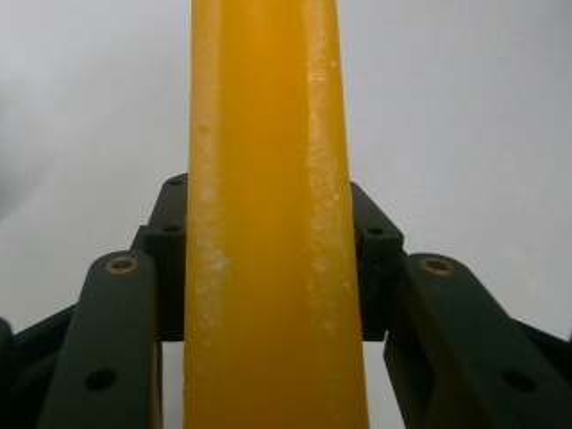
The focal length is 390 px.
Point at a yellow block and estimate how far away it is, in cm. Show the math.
Location: (272, 322)
Edges: (188, 214), (351, 214)
Span in the image = 351 − 188 = 163 px
Physical span ≈ 3.2 cm
Depth = focal length × physical span / span in the image = 390 × 3.2 / 163 = 7.7 cm
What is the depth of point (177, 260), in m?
0.085
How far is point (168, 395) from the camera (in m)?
0.176
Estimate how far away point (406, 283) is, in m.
0.075
